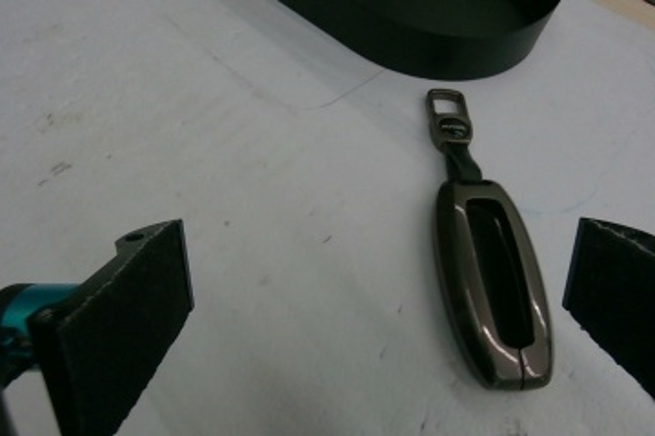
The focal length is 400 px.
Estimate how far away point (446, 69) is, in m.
0.224
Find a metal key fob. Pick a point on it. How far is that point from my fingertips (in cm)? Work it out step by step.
Where the fingertips would meet: pixel (365, 240), depth ≈ 11.2 cm
Metal key fob: pixel (493, 297), depth ≈ 14.7 cm
Forward = object depth − fingertip depth = 14.7 − 11.2 = 3.5 cm
Right of the fingertips ≈ 5.1 cm
Down from the fingertips ≈ 2.3 cm
Distance = √(forward² + right² + down²) = √(3.5² + 5.1² + 2.3²) = 6.6 cm
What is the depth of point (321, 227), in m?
0.174
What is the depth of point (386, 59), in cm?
22.8
